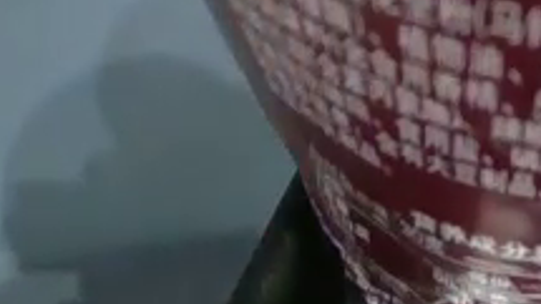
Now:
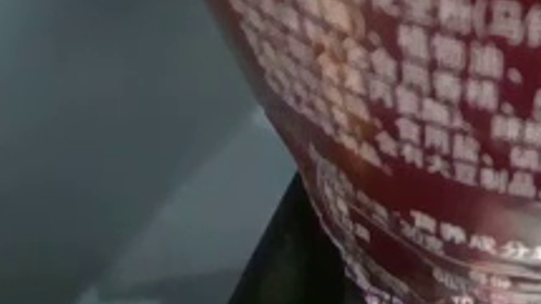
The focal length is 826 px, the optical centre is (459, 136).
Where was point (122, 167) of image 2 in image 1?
out of view
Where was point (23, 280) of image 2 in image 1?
out of view
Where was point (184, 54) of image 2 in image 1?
out of view
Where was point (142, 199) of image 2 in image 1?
out of view
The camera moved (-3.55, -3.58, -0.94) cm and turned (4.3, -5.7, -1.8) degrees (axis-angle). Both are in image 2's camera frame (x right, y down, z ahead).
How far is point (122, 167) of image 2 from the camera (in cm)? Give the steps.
In image 1: out of view, so can't triangulate
Depth by eye ≈ 25.1 cm
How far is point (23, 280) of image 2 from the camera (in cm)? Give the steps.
In image 1: out of view, so can't triangulate
Depth by eye ≈ 23.0 cm
